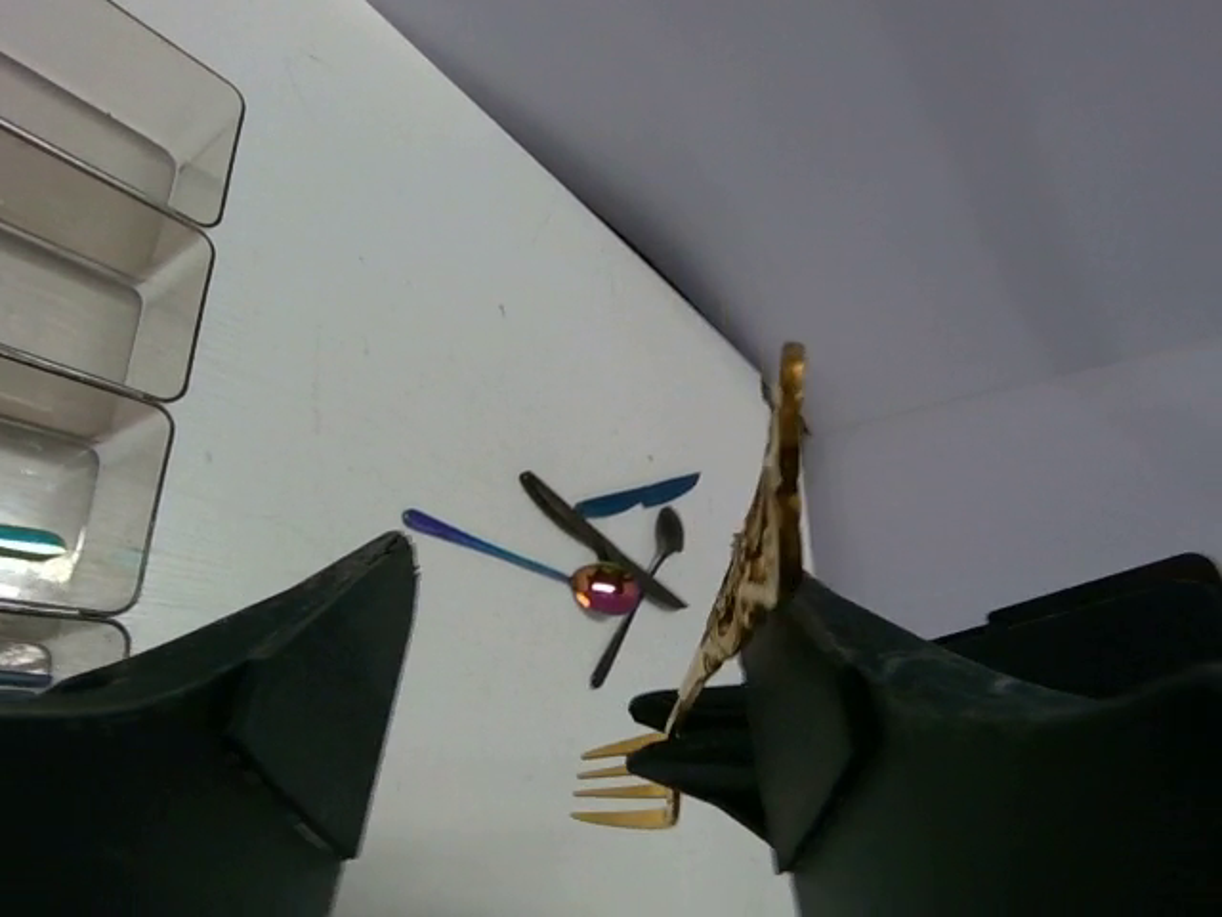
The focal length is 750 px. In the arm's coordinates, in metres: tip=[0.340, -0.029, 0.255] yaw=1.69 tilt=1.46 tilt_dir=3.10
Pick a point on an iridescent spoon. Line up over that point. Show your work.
Iridescent spoon: at (604, 587)
Going straight down, the gripper lands at: (48, 687)
Offset right in the image ≈ 0.326 m
Offset up in the image ≈ 0.128 m
Image right, in the arm's axes = (cos(yaw), sin(yaw)) = (cos(1.69), sin(1.69)) = (-0.119, 0.993)
Image up, in the arm's axes = (-sin(yaw), cos(yaw)) = (-0.993, -0.119)
Move = offset right × image right + offset up × image up = 0.326 × (-0.119, 0.993) + 0.128 × (-0.993, -0.119) = (-0.166, 0.308) m
New position = tip + move = (0.340, -0.029) + (-0.166, 0.308) = (0.174, 0.279) m
Distance to move = √((-0.166)² + 0.308²) = 0.350 m
Lined up to begin with (within 0.02 m)? 0.350 ≥ 0.02, so no
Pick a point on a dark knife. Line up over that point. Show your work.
Dark knife: at (545, 497)
Going straight down, the gripper lands at: (48, 687)
Offset right in the image ≈ 0.261 m
Offset up in the image ≈ 0.179 m
Image right, in the arm's axes = (cos(yaw), sin(yaw)) = (cos(1.69), sin(1.69)) = (-0.119, 0.993)
Image up, in the arm's axes = (-sin(yaw), cos(yaw)) = (-0.993, -0.119)
Move = offset right × image right + offset up × image up = 0.261 × (-0.119, 0.993) + 0.179 × (-0.993, -0.119) = (-0.209, 0.238) m
New position = tip + move = (0.340, -0.029) + (-0.209, 0.238) = (0.131, 0.209) m
Distance to move = √((-0.209)² + 0.238²) = 0.317 m
Lined up to begin with (within 0.02 m)? 0.317 ≥ 0.02, so no
